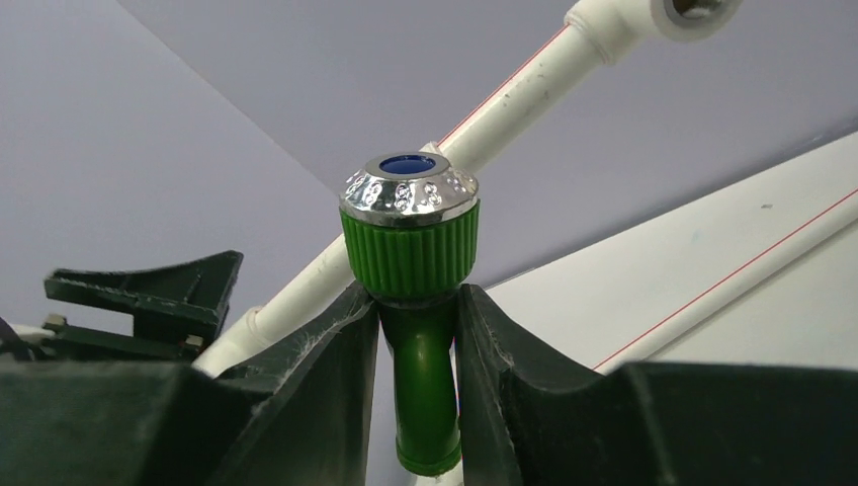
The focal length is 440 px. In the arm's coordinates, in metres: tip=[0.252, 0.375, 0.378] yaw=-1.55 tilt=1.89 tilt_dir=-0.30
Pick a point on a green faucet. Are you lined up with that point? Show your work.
Green faucet: pixel (423, 354)
Where the gripper would land if it went straight down: below the image
Error right in the image: about 0.000 m
Error up in the image: about -0.029 m (measured parallel to the ground, though from here the point appears above the landing spot)
Image right, in the arm's axes = (cos(yaw), sin(yaw)) = (cos(-1.55), sin(-1.55)) = (0.021, -1.000)
Image up, in the arm's axes = (-sin(yaw), cos(yaw)) = (1.000, 0.021)
Move = error right * image right + error up * image up = 0.000 * (0.021, -1.000) + (-0.029) * (1.000, 0.021) = (-0.029, -0.001) m
Goal = tip + move = (0.252, 0.375) + (-0.029, -0.001) = (0.223, 0.374) m
Distance to move = sqrt((-0.029)^2 + (-0.001)^2) = 0.029 m
Lined up (within 0.02 m)? 0.029 >= 0.02, so no
